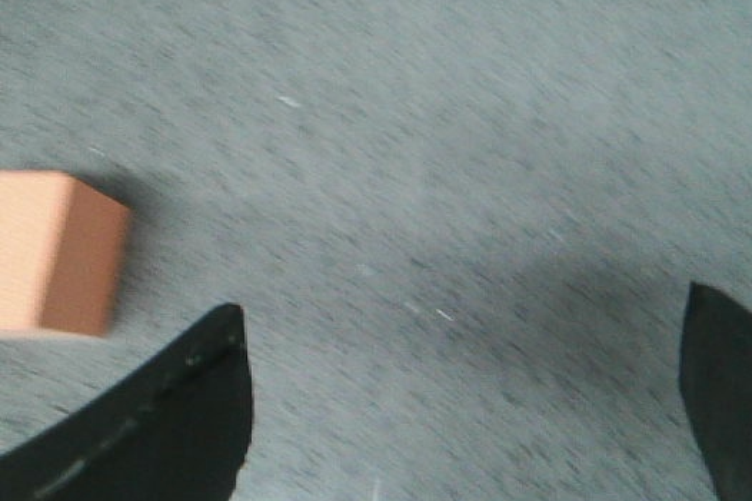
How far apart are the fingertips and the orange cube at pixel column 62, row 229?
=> 21.4 cm.
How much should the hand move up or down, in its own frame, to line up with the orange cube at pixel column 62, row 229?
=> 5.0 cm down.
